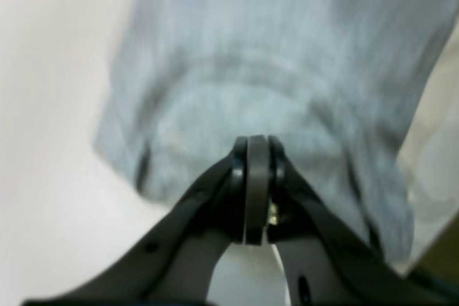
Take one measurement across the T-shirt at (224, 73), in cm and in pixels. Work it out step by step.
Physical size ≈ 22.9 cm
Opposite edges: (120, 46), (411, 122)
Size in pixels = √((411 − 120)² + (122 − 46)²) = 301 px
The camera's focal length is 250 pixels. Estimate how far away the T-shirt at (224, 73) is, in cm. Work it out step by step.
Depth = focal length × physical size / size in pixels = 250 × 22.9 / 301 = 19.0 cm
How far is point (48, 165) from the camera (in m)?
0.18
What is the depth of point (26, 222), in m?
0.18
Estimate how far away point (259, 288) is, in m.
0.19
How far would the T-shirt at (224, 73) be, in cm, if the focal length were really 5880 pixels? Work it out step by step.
Depth = focal length × physical size / size in pixels = 5880 × 22.9 / 301 = 447.3 cm
